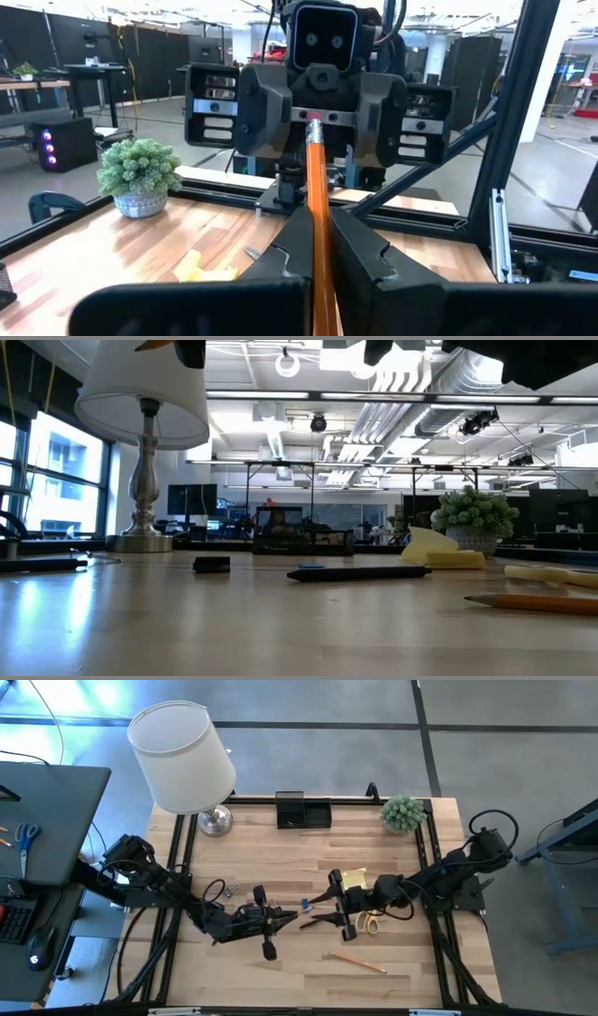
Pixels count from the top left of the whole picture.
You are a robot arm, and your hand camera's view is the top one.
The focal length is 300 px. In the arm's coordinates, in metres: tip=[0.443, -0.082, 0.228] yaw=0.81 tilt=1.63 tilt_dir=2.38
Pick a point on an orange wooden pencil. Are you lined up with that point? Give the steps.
Orange wooden pencil: pixel (320, 187)
Where the gripper would land if lowered vertically: (329, 223)
Error right in the image ≈ -0.004 m
Error up in the image ≈ 0.003 m
Image right, in the arm's axes = (cos(yaw), sin(yaw)) = (cos(0.81), sin(0.81)) = (0.689, 0.724)
Image up, in the arm's axes = (-sin(yaw), cos(yaw)) = (-0.724, 0.689)
Move = error right · image right + error up · image up = -0.004 · (0.689, 0.724) + 0.003 · (-0.724, 0.689) = (-0.005, -0.001) m
Target = tip + move = (0.443, -0.082) + (-0.005, -0.001) = (0.438, -0.083) m
Distance to move = √((-0.005)² + (-0.001)²) = 0.005 m
Lined up (within 0.02 m)? 0.005 < 0.02, so yes
